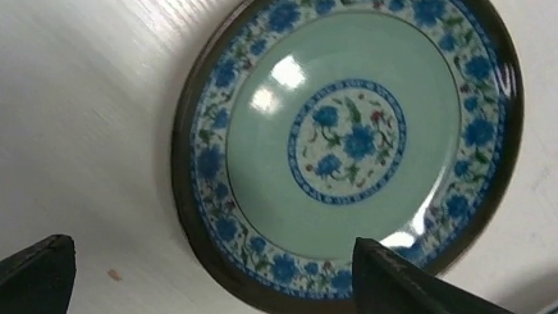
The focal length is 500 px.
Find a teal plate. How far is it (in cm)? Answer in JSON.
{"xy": [347, 130], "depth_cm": 20.8}
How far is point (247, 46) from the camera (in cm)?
18.1
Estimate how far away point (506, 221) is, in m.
0.253
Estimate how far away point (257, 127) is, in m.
0.198
